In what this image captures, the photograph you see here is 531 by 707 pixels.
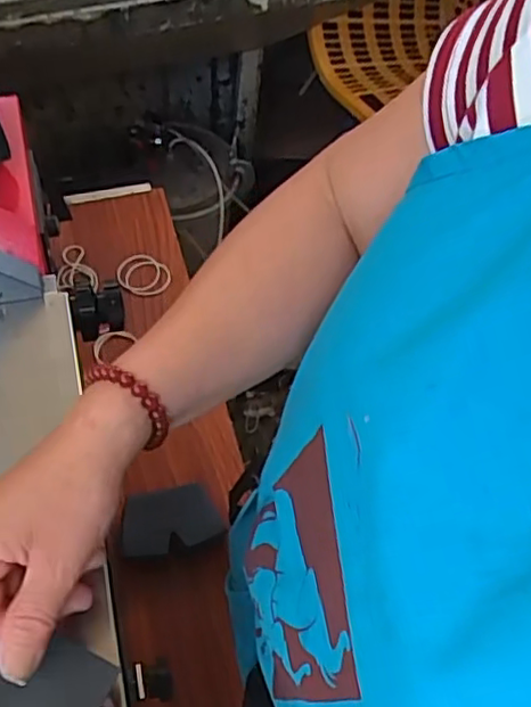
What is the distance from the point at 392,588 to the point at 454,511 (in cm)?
3.1

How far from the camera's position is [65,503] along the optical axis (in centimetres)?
31.1

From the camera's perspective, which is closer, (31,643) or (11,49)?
(31,643)

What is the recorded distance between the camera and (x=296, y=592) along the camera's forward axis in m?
0.30

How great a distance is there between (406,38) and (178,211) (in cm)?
60.8

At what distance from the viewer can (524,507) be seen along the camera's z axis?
0.19 meters

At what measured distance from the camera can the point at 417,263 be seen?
25.7cm

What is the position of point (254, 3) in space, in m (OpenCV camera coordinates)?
(-0.021, -0.418, 0.898)

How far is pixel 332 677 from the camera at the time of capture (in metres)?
0.26

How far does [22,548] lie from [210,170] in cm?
112.6

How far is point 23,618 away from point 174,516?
10.69 inches

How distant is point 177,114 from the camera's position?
61.32 inches

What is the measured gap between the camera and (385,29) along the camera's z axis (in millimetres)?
1466

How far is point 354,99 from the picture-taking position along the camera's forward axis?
5.033ft

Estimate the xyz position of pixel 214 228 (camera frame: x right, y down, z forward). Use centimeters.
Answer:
(-10.1, -22.3, 131.2)

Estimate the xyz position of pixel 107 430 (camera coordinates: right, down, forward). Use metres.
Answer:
(-0.077, 0.038, 0.329)

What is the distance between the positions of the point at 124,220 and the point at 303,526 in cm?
55.3

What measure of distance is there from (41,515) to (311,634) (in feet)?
0.43

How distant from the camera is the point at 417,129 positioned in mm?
375

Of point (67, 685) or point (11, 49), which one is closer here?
point (67, 685)
